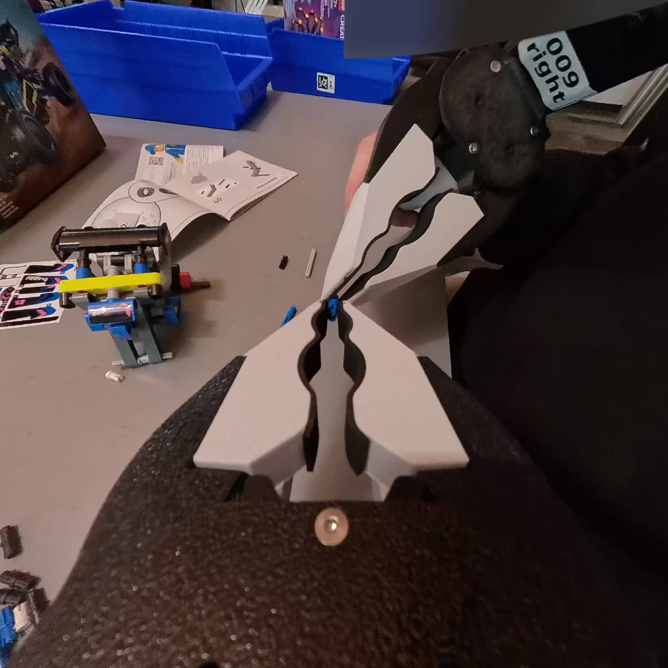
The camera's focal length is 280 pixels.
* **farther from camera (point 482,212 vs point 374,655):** point 482,212
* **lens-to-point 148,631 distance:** 3.9 cm
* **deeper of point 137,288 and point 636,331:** point 137,288
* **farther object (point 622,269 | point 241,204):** point 241,204
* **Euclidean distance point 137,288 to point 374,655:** 20.7 cm
